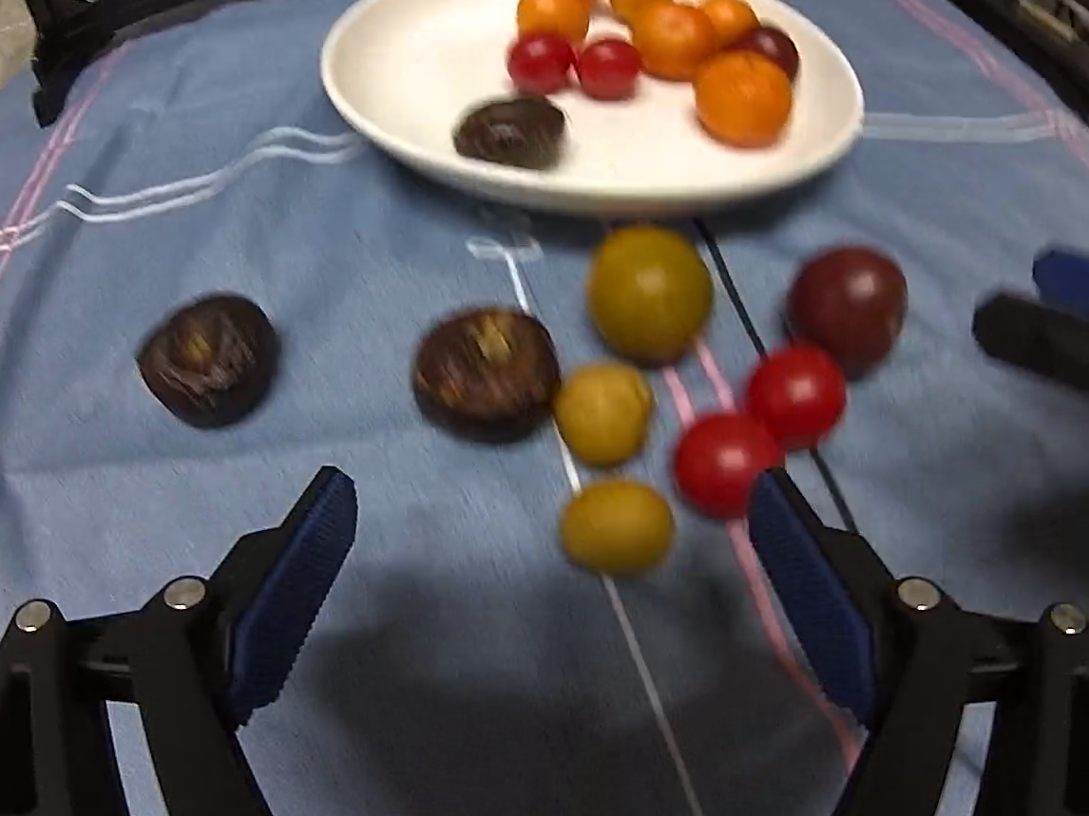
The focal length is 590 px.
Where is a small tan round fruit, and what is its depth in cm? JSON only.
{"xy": [619, 522], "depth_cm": 12.9}
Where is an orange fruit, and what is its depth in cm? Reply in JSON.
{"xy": [740, 90], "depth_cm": 21.8}
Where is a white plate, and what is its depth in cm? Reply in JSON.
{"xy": [413, 55], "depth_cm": 27.5}
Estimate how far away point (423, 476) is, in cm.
15.6
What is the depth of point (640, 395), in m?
0.151
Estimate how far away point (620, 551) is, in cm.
12.8
